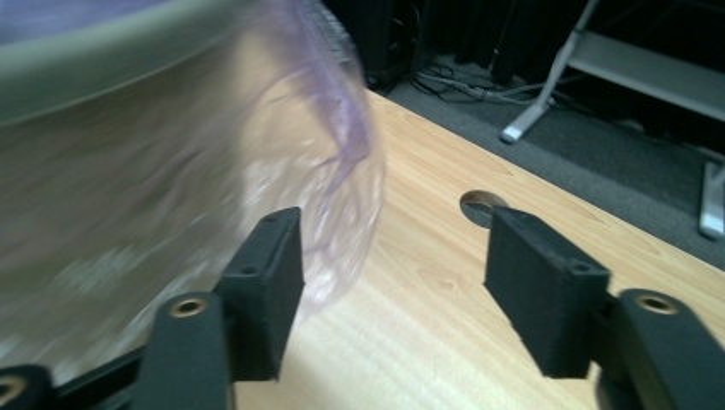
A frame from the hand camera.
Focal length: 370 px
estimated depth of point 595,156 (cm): 158
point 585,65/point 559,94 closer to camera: point 585,65
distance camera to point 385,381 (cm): 22
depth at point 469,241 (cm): 31
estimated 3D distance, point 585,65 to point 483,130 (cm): 51
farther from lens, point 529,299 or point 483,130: point 483,130
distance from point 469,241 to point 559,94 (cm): 186
